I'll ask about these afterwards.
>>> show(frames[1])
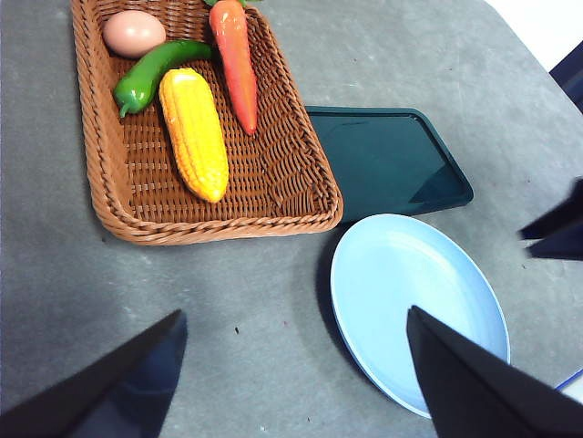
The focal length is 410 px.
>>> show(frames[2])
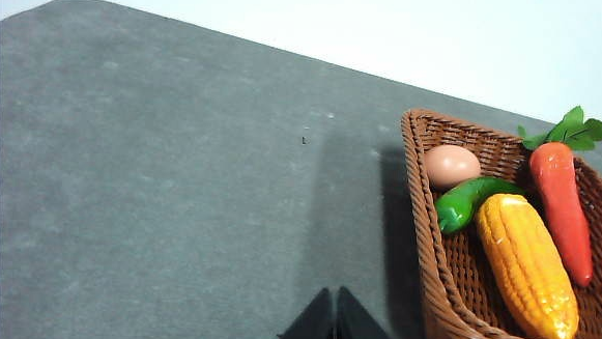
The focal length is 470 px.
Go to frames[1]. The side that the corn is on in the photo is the left.
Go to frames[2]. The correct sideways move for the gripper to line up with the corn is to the right.
